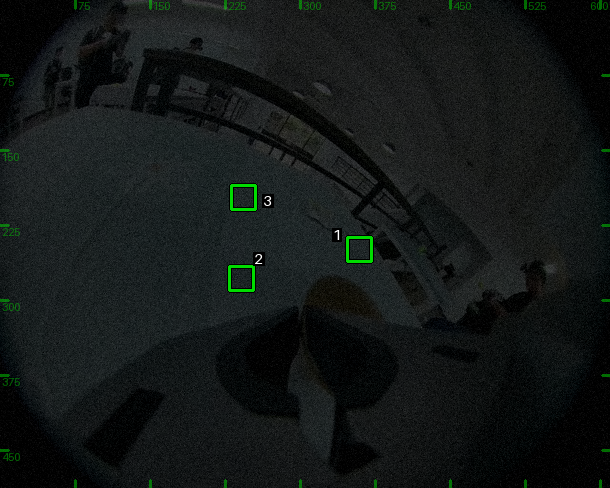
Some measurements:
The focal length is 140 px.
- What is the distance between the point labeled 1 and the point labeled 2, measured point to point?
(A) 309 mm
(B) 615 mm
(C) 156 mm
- (A)
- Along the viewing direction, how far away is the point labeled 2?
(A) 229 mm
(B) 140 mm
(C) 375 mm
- (B)
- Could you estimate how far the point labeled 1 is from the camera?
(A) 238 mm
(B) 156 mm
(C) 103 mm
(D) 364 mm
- (D)
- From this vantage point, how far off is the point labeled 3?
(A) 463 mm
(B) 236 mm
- (B)
